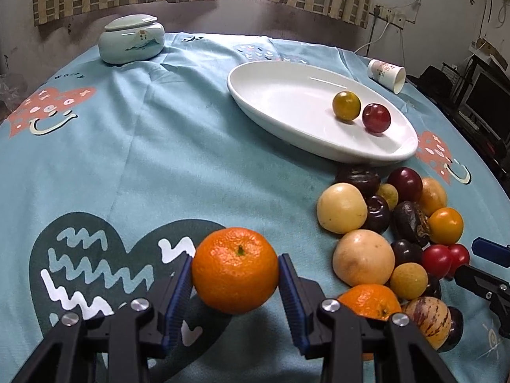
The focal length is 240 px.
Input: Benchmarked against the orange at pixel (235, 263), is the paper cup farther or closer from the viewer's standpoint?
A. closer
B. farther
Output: B. farther
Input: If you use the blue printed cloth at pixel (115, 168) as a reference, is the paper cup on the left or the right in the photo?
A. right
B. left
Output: A. right
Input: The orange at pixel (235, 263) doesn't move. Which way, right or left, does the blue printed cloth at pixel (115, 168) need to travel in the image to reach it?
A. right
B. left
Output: A. right
